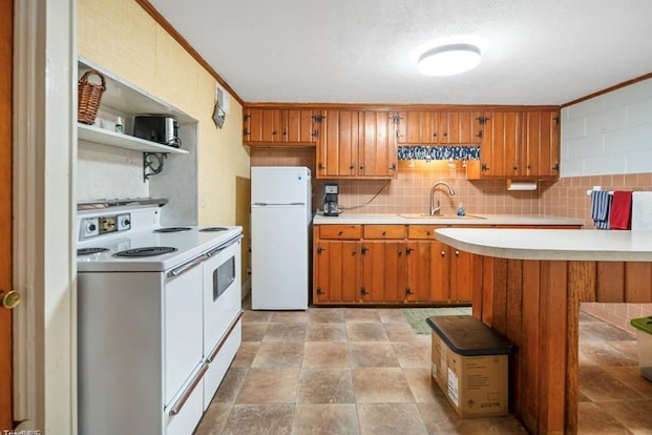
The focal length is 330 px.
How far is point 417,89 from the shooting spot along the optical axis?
325 centimetres

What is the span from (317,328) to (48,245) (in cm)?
231

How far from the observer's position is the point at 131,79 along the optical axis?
176 centimetres

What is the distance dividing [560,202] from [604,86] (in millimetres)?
1327

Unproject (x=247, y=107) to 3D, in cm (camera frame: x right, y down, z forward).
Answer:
(-91, -127, 379)

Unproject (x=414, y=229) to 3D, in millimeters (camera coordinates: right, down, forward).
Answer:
(957, 131, 3531)

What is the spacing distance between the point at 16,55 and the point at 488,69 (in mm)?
2969

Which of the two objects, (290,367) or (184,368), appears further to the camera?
(290,367)

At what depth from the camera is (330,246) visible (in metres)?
3.56

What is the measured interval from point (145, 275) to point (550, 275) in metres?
1.76

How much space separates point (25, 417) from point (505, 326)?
220 centimetres

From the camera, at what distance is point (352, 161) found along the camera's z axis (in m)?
3.83

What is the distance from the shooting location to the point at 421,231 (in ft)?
11.6

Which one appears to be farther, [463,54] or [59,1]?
[463,54]

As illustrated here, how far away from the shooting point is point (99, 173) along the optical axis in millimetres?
1933

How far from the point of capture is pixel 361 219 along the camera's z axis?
359 centimetres

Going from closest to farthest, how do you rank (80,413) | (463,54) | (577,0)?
(80,413), (577,0), (463,54)

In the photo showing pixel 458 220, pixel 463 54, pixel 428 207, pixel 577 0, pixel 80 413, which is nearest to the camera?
pixel 80 413

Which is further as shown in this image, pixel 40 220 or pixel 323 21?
pixel 323 21

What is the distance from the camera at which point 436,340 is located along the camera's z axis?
2075 mm

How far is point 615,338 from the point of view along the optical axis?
2768 mm

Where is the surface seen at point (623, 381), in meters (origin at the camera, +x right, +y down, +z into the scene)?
(1.94, 1.07, 2.12)

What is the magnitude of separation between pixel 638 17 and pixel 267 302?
11.9ft
